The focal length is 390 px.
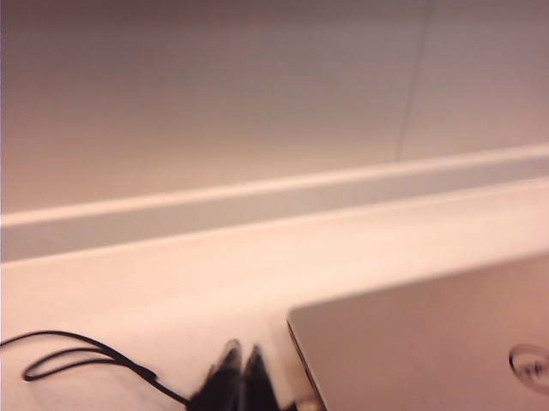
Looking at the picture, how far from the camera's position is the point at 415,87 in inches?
18.51

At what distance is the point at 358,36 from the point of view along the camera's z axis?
0.417 metres

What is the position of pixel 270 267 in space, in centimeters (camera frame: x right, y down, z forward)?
(-1.2, 6.6, 41.8)

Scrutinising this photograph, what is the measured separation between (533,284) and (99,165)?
1.462 ft

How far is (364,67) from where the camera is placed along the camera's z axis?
1.432 ft

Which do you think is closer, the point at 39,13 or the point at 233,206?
the point at 39,13

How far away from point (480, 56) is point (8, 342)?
57.8 centimetres

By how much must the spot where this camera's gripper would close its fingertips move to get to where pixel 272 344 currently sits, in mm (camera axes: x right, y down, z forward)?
(1, 80, 238)

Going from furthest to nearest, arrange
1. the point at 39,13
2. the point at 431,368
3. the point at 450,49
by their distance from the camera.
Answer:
the point at 450,49, the point at 39,13, the point at 431,368

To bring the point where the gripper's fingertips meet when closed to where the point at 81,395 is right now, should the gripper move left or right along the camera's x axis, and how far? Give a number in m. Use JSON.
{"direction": "left", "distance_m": 0.140}

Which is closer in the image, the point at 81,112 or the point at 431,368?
the point at 431,368

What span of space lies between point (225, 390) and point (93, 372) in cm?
28.2

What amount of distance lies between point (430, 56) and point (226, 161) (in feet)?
0.873

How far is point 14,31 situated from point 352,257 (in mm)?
383

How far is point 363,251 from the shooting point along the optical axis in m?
0.444

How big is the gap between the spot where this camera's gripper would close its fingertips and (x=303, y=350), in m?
0.222

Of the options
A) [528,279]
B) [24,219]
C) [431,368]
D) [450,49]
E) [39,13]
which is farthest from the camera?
[450,49]

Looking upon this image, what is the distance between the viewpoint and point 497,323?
32.7 cm

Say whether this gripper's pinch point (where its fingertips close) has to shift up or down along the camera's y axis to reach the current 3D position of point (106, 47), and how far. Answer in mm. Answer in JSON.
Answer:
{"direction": "up", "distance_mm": 182}

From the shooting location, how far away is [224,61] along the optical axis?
39.0cm

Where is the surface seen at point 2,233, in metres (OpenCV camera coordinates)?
(-0.288, 0.028, 0.402)

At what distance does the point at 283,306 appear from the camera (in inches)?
14.55

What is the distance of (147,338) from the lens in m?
0.338

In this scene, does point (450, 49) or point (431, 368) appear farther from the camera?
point (450, 49)

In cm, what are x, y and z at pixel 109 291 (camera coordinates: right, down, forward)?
(-17.0, 8.4, 38.6)

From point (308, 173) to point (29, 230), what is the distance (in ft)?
1.036

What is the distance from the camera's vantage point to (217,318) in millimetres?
357
